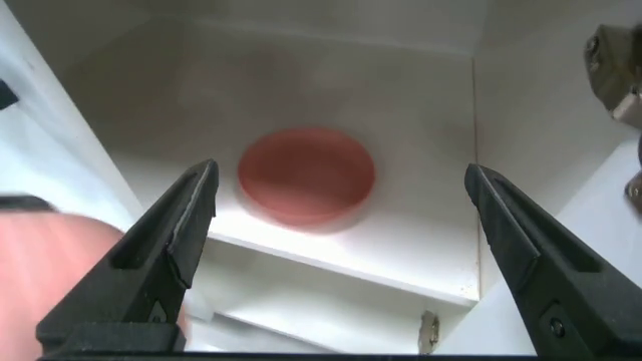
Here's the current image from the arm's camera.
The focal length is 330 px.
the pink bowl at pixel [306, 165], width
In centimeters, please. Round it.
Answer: Just about 17 centimeters.
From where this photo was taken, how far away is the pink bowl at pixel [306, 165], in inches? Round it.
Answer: The pink bowl at pixel [306, 165] sits about 17 inches away.
